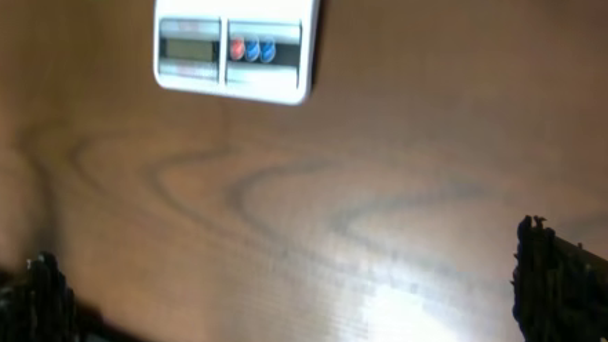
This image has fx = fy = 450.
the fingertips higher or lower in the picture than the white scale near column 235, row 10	lower
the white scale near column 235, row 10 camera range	36.3 cm
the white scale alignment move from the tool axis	left: 3.5 cm, then up: 0.2 cm
